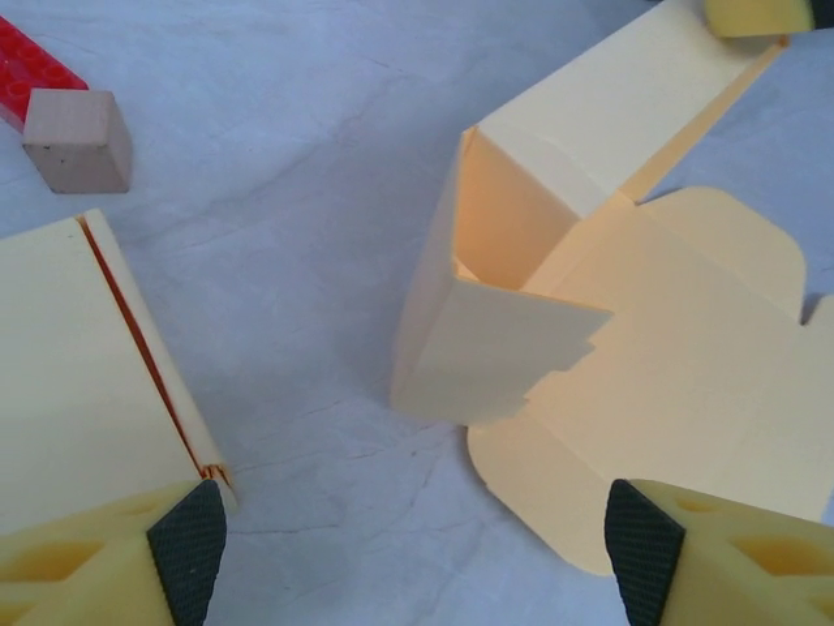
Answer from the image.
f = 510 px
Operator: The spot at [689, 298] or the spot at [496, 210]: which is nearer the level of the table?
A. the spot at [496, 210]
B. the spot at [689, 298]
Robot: B.
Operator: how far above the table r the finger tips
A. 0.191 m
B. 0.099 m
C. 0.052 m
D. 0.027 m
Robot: B.
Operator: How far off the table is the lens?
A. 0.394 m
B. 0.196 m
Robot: B.
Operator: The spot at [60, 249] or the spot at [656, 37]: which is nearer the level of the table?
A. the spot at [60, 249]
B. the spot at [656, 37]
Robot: A.
